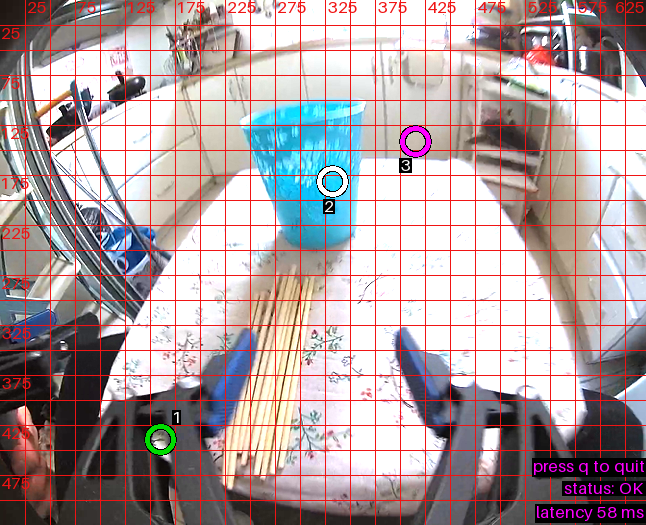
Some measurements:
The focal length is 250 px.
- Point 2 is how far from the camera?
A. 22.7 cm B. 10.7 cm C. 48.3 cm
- A
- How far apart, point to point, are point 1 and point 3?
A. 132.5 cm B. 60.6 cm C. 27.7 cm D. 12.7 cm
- A
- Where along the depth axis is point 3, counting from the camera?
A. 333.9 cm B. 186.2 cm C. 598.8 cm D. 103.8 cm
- D
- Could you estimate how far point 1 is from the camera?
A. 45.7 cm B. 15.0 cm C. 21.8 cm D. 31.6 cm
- B
